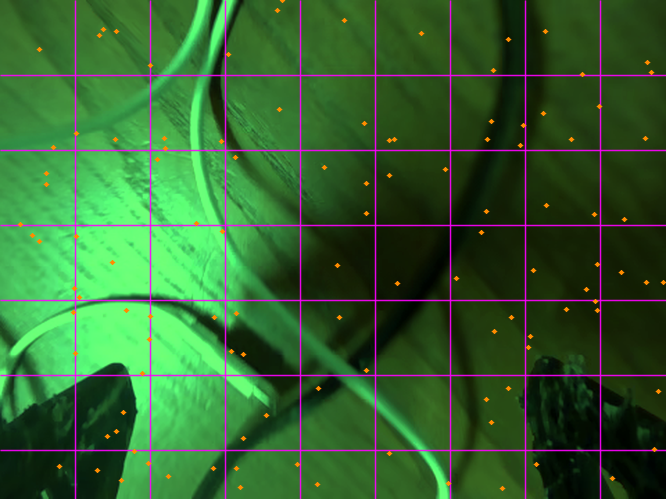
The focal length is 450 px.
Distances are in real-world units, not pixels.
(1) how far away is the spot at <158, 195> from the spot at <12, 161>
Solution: Around 4.3 centimetres
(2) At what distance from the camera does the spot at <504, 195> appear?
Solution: Around 10.9 centimetres
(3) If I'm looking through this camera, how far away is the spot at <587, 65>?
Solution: Around 10.1 centimetres
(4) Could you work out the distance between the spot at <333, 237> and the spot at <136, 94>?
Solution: Around 6.2 centimetres
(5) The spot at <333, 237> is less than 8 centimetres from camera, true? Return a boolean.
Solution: False
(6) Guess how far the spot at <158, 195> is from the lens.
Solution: Around 11.8 centimetres
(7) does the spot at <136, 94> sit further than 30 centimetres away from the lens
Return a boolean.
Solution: False
